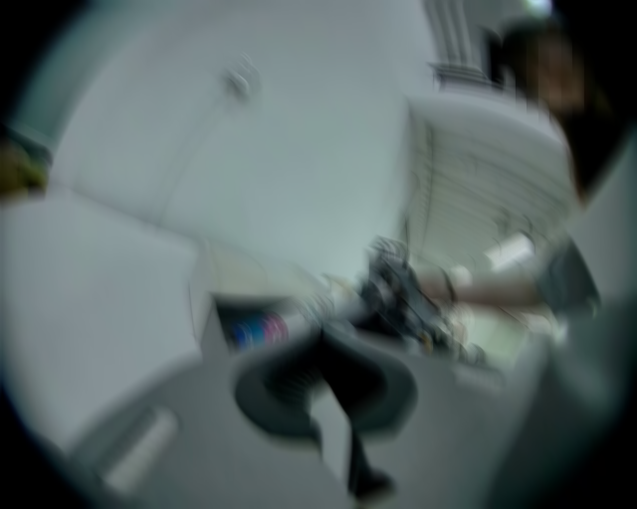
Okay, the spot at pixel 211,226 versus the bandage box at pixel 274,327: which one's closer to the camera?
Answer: the bandage box at pixel 274,327
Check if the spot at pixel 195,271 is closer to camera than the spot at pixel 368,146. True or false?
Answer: true
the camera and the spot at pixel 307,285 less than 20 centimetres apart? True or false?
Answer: false
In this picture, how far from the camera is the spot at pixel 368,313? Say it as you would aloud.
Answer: twenty centimetres
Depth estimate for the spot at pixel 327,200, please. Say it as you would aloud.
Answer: seventy-eight centimetres
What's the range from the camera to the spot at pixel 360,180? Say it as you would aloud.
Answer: ninety centimetres
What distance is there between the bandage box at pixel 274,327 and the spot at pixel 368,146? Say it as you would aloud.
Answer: one hundred five centimetres
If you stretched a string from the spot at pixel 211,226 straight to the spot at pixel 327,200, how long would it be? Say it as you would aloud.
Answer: fifty-seven centimetres
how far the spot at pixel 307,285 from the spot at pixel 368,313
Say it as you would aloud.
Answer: fifteen centimetres
